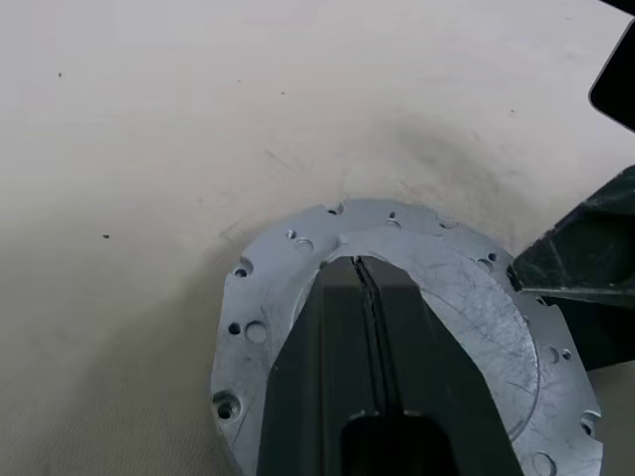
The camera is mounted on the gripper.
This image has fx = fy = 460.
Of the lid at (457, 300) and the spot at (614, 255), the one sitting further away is the lid at (457, 300).
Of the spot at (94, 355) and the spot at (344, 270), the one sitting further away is the spot at (94, 355).
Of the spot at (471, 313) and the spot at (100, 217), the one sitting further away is the spot at (100, 217).
